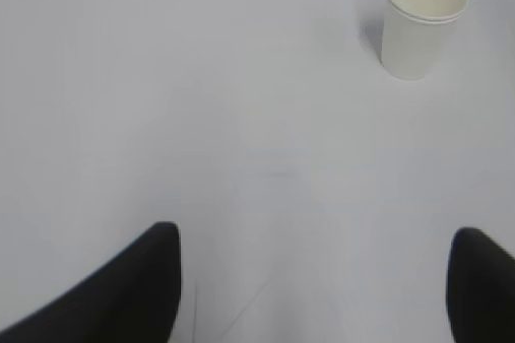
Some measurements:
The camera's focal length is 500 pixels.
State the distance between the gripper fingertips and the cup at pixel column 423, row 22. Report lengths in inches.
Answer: I'd put it at 13.2 in.
